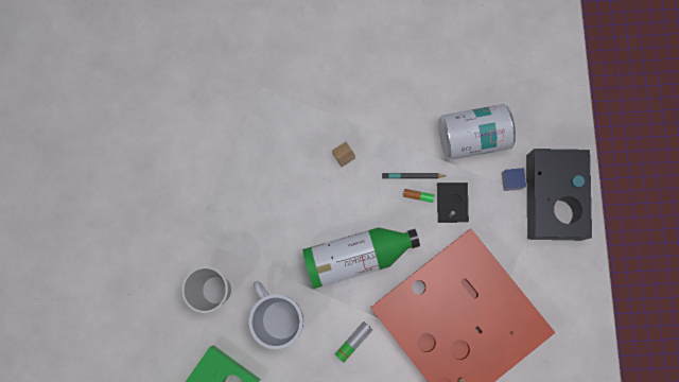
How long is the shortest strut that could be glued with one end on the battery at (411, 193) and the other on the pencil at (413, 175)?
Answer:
1.7cm
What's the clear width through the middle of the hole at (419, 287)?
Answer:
2.3cm
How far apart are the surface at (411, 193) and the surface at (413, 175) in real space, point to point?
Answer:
3.1cm
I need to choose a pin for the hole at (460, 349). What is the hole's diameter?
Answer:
3.1cm
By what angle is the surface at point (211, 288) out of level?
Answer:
1°
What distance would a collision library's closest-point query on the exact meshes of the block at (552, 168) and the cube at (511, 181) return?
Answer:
0.7cm
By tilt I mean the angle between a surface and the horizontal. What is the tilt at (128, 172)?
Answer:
0°
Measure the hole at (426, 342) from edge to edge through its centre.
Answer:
2.9cm
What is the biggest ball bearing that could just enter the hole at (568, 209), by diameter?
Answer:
4.4cm
